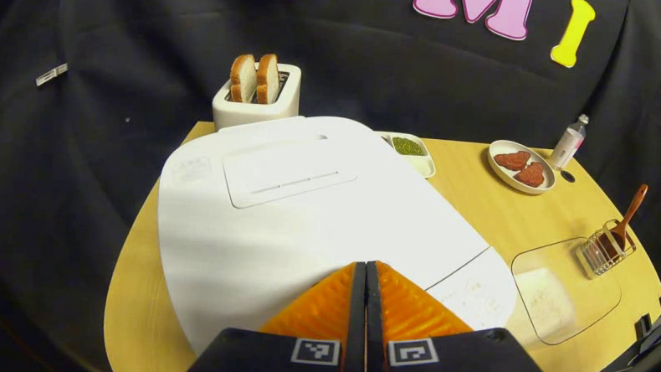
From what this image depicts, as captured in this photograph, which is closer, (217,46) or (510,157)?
(217,46)

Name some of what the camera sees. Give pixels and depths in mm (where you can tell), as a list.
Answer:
- little bottle (570, 140): 521 mm
- worktop (469, 197): 476 mm
- white cooker (294, 213): 190 mm
- spoon (630, 213)
- toaster (256, 92)

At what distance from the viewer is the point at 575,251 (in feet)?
1.223

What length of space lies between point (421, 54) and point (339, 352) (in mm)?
650

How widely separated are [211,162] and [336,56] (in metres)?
0.456

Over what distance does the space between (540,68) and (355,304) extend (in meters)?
0.844

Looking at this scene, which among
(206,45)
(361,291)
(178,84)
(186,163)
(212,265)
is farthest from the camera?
(178,84)

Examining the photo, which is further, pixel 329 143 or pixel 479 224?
pixel 479 224

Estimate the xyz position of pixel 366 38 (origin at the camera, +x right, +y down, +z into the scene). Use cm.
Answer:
(7.4, -36.7, 50.5)

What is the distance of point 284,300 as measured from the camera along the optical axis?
143mm

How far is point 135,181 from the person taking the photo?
71.6 centimetres

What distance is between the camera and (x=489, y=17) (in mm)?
436

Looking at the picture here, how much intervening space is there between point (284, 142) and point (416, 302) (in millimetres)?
197

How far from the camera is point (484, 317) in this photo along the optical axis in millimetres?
130

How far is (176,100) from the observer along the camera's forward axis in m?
0.583

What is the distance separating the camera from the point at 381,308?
10.7 centimetres

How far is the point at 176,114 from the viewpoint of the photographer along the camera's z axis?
614 millimetres

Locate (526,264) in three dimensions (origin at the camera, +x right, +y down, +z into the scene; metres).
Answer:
(0.329, 0.170, 0.356)
